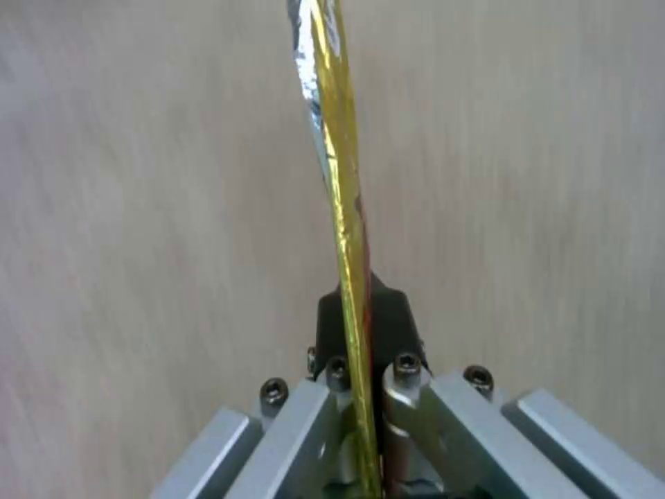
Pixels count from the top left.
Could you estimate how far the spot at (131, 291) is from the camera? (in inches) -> 9.0 inches
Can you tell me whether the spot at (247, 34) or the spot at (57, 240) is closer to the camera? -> the spot at (57, 240)
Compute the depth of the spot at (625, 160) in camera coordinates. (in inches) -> 11.2 inches
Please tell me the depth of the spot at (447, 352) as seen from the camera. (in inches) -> 8.9 inches
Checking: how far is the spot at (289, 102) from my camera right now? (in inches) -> 11.2 inches
